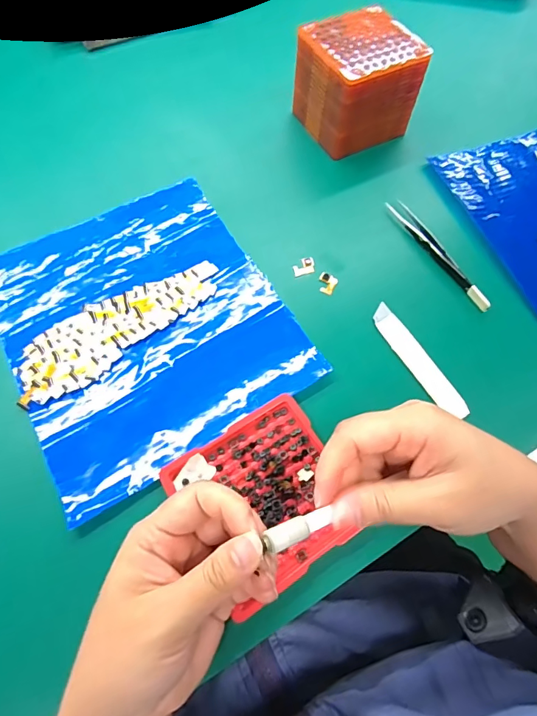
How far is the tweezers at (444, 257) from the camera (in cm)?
36.3
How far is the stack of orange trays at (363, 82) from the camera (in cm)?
40.4
